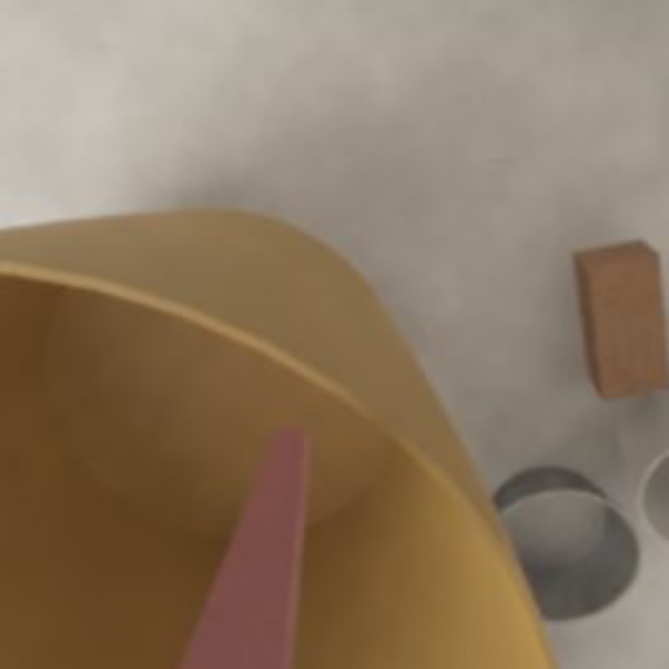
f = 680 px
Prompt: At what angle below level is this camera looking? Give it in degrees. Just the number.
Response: 66

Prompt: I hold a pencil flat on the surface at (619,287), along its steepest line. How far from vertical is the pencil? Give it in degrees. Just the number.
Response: 90

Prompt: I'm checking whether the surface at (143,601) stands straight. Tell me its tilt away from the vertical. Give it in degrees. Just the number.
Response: 12

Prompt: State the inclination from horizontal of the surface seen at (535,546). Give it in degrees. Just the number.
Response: 0

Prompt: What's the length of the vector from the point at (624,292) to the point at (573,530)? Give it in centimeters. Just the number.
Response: 12

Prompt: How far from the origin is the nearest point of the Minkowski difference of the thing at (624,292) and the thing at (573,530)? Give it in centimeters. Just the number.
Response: 4

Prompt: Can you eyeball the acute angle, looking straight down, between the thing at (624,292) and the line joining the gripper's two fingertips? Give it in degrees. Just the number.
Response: 78

